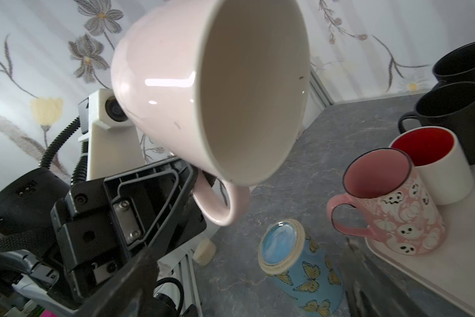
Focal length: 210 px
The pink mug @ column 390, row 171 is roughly 12.0 centimetres across.
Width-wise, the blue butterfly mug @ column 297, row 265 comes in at 7.9 centimetres.
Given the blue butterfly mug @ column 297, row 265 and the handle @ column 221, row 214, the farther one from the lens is the blue butterfly mug.
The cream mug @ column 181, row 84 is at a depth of 6.6 centimetres.
